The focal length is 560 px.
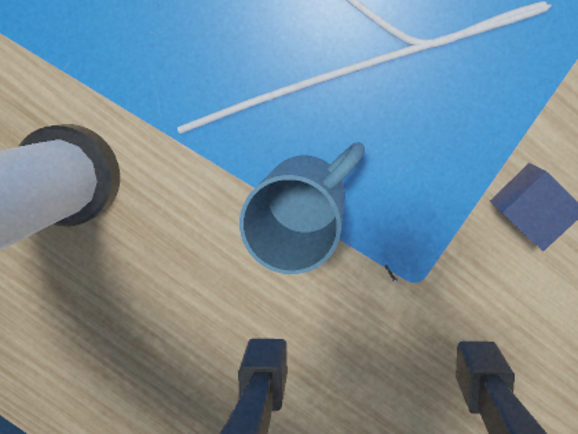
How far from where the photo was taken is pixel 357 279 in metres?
0.52

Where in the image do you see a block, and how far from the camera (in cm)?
[538, 205], 43.3 cm

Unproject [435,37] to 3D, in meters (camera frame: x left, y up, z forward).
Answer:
(-0.122, 0.149, 0.455)

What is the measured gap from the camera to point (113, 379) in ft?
1.87

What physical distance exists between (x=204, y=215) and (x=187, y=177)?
3.8 centimetres

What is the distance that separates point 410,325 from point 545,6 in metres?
0.30

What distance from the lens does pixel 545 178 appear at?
1.402 ft

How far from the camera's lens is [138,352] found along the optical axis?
0.56 meters

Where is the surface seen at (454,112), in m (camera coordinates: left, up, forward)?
(-0.141, 0.089, 0.467)

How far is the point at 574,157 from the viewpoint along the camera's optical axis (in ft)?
1.53

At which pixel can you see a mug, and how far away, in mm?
(297,212), 500 mm

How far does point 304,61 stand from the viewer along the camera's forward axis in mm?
473

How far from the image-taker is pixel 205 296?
0.54 m

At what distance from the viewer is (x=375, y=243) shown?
502 millimetres
